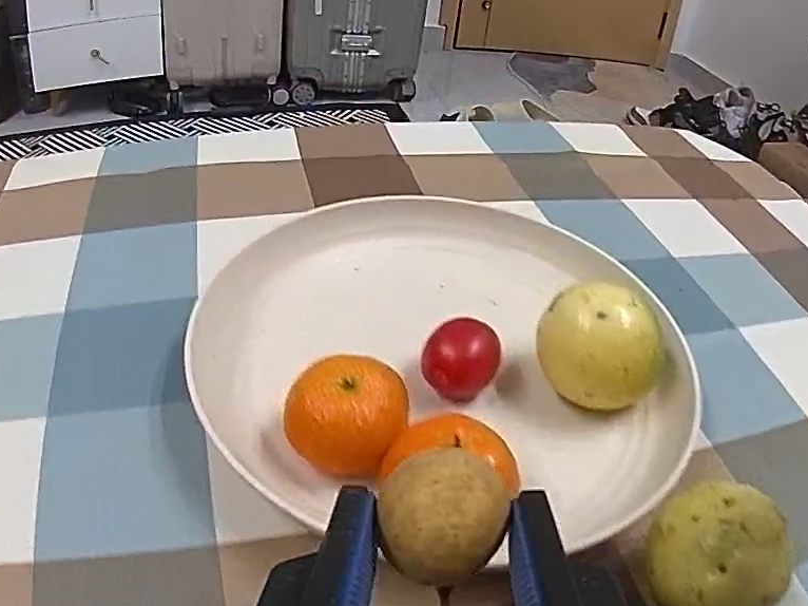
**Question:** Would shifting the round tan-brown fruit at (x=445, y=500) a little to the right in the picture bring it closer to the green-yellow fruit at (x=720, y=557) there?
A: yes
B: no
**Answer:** A: yes

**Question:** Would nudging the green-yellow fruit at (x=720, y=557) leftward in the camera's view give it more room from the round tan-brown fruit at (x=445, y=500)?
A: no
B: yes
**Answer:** A: no

